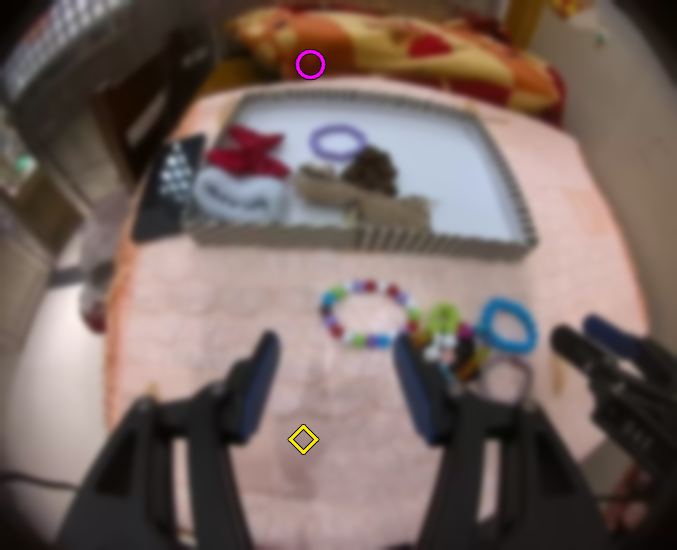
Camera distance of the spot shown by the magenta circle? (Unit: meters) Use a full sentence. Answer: The distance between the lens and the spot shown by the magenta circle is 0.289 m.
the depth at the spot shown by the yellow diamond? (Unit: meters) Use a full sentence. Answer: Relative to the camera, the spot shown by the yellow diamond sits at a depth of 0.160 m.
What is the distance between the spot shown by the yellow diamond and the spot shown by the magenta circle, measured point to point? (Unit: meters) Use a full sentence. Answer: The spot shown by the yellow diamond and the spot shown by the magenta circle sit about 0.449 m from each other.
